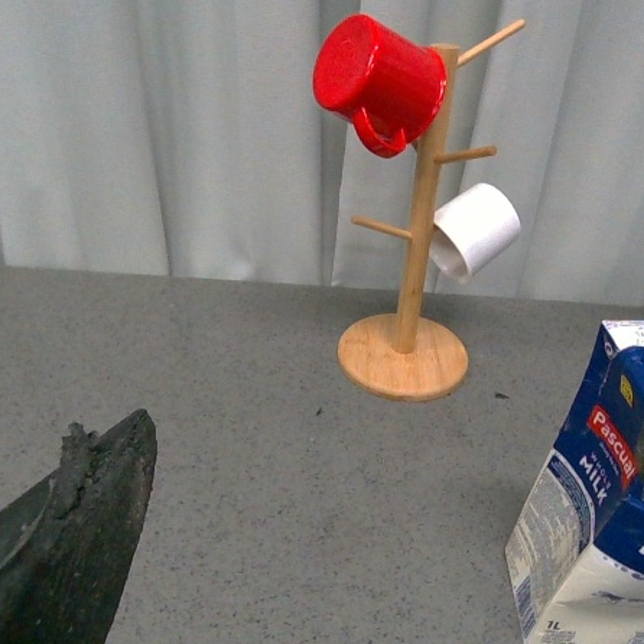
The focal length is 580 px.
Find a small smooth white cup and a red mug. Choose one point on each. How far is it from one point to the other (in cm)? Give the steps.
Small smooth white cup: at (477, 231), depth ≈ 49.5 cm
Red mug: at (376, 65), depth ≈ 37.0 cm
Difference across the image ≈ 12.9 cm
Depth difference = 49.5 − 37.0 = 12.5 cm
Distance = √(difference across the image² + depth difference²) = √(12.9² + 12.5²) = 18.0 cm
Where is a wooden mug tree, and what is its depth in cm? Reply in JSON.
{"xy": [410, 260], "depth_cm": 51.2}
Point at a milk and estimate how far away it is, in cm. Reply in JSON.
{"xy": [628, 513], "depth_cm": 26.5}
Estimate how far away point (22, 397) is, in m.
0.51
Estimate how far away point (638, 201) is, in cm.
62.3
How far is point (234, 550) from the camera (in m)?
0.39
